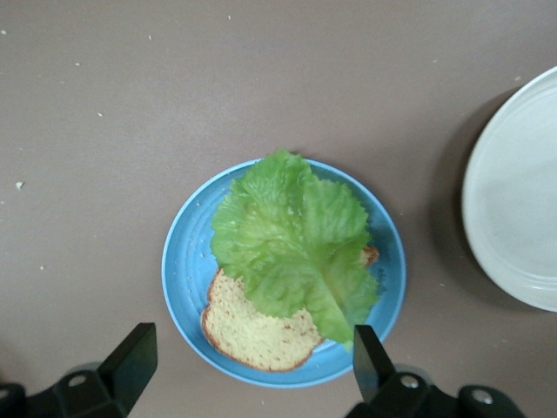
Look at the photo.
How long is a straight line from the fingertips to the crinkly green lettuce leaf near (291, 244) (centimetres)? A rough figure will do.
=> From the fingertips, the distance to the crinkly green lettuce leaf near (291, 244) comes to 10 centimetres.
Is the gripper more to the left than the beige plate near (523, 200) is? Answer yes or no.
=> Yes
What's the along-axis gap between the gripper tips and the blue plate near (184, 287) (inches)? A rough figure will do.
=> Counting only the direction the gripper points, the blue plate near (184, 287) is ahead of the jaw tips by 5 inches.
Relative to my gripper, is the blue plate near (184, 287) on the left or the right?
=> The blue plate near (184, 287) is positioned to the gripper's left.
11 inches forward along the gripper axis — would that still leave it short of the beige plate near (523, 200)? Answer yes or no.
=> No
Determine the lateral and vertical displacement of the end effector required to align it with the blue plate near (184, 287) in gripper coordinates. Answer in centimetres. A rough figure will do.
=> The sideways and vertical offset from the gripper's axis to the blue plate near (184, 287) is 7 centimetres to the left and 2 centimetres down.
